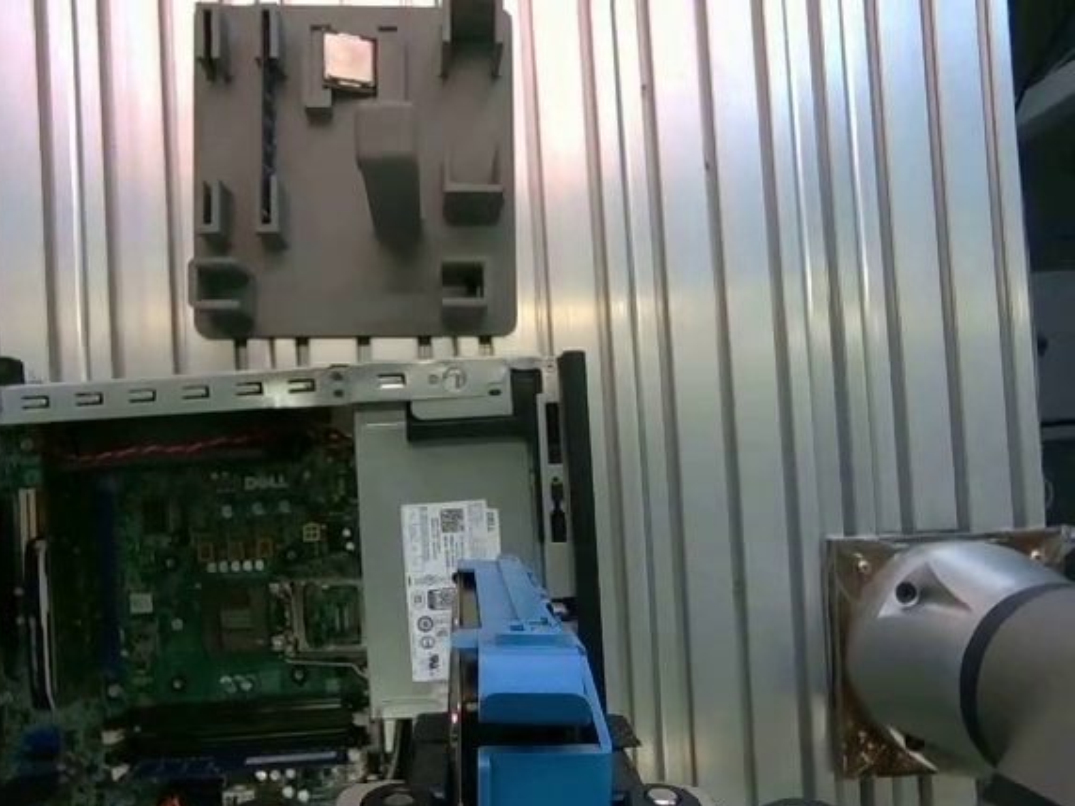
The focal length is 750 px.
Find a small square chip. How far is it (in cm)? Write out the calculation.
Position in the image: (345, 63)
Endpoints: (322, 62), (375, 62)
Span in the image = 375 − 322 = 53 px
True span ≈ 3.4 cm
Distance = focal length × true span / span in the image = 750 × 3.4 / 53 = 48.1 cm
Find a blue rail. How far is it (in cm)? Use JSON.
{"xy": [520, 699], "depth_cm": 12.0}
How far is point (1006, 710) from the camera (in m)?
0.373
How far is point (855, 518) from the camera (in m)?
0.499
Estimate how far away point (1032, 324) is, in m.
0.507
